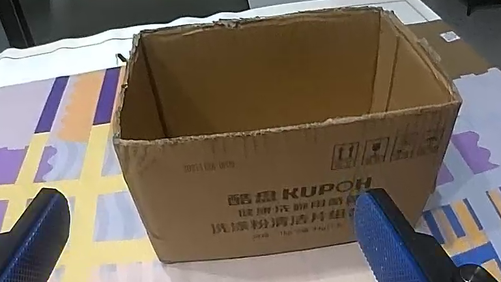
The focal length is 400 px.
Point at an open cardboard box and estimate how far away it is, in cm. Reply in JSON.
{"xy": [282, 137], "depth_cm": 23.9}
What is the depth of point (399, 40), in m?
0.326
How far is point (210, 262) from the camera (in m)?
0.331
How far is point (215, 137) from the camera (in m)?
0.238
